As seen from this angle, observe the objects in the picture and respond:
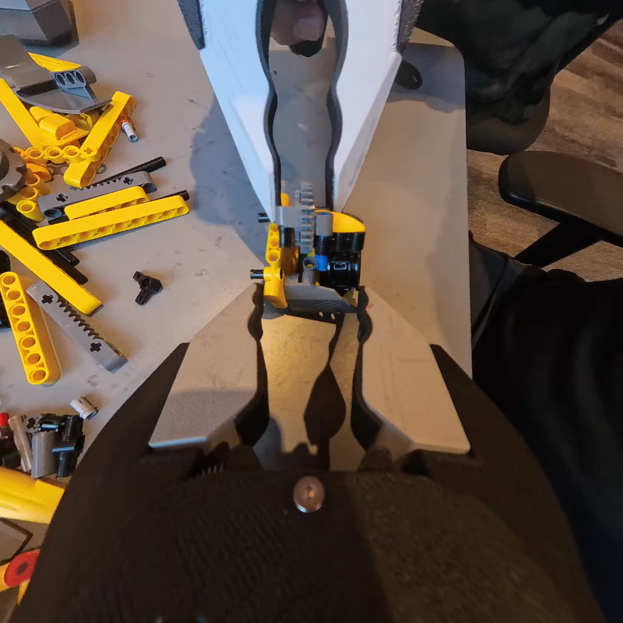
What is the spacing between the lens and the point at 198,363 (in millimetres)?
83

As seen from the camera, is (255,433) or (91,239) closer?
(255,433)

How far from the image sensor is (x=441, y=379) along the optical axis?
78mm

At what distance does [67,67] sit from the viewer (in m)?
0.157

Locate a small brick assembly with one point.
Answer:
[311,256]

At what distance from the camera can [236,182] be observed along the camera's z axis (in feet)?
0.559

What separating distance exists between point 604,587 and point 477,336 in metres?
0.191

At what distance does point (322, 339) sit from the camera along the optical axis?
15.5 centimetres

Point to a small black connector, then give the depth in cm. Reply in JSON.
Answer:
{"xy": [146, 286], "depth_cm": 13.7}

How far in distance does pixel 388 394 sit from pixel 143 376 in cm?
11.9

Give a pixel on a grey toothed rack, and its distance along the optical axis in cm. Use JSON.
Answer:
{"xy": [76, 325], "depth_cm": 12.2}

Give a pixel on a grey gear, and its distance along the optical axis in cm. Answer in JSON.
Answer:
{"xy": [305, 219], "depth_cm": 10.9}

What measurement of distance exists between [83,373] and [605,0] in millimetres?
398

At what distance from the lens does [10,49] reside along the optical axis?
0.467 feet

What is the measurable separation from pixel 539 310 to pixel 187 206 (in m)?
0.315

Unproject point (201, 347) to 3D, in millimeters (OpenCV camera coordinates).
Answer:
(-38, 12, 90)

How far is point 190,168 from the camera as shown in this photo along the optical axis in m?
0.166

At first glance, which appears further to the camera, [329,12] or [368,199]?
[368,199]

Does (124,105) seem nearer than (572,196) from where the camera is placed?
Yes

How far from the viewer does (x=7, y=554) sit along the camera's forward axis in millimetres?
100

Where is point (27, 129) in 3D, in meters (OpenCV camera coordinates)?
(-0.154, -0.098, 0.141)
